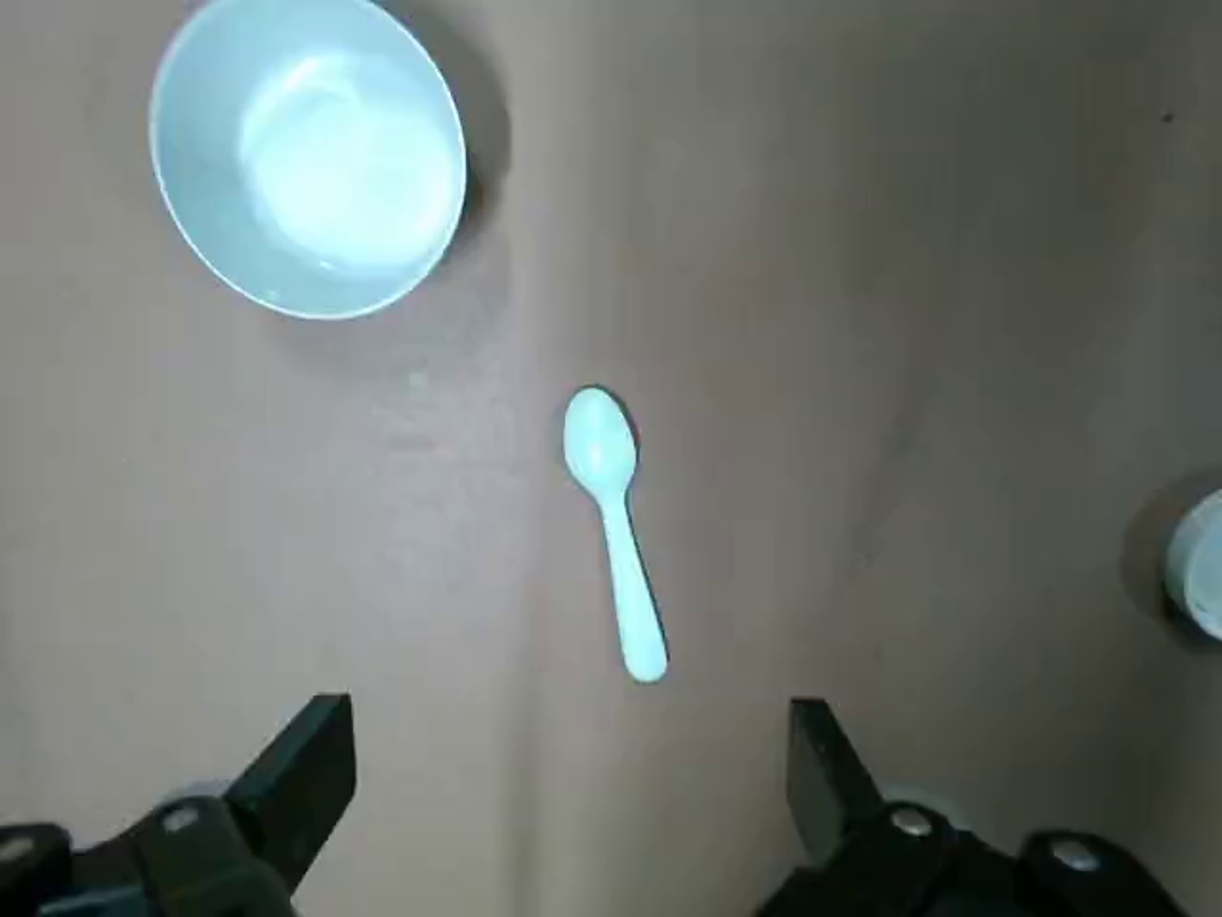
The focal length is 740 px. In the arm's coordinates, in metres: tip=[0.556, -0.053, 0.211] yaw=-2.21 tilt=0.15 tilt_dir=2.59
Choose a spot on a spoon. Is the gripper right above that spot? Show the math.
Spoon: pixel (600, 447)
Spot straight below the gripper: (597, 457)
Gap right in the image ≈ 0.001 m
Gap up in the image ≈ 0.005 m
Image right, in the arm's axes = (cos(yaw), sin(yaw)) = (cos(-2.21), sin(-2.21)) = (-0.597, -0.803)
Image up, in the arm's axes = (-sin(yaw), cos(yaw)) = (0.803, -0.597)
Move = gap right · image right + gap up · image up = 0.001 · (-0.597, -0.803) + 0.005 · (0.803, -0.597) = (0.003, -0.004) m
Goal = tip + move = (0.556, -0.053) + (0.003, -0.004) = (0.559, -0.057) m
Length of the move = √(0.003² + (-0.004)²) = 0.005 m
Lined up (within 0.02 m)? 0.005 < 0.02, so yes
